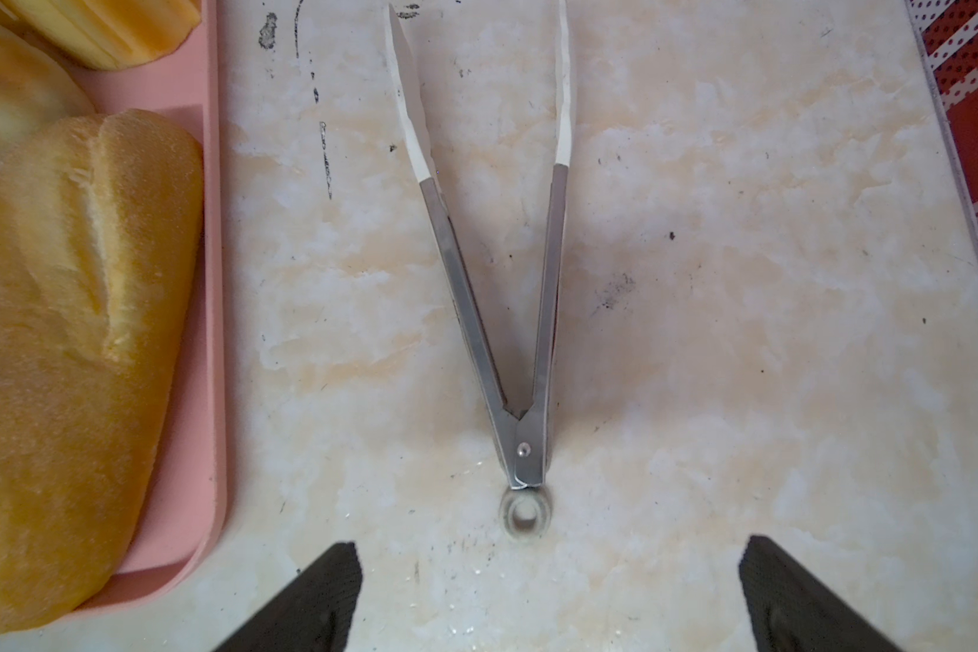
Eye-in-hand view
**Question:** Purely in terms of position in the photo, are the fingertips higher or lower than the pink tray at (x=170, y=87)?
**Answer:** lower

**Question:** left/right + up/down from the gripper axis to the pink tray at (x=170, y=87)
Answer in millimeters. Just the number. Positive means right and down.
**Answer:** [-190, -106]

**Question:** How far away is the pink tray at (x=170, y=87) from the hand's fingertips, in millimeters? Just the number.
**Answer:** 280

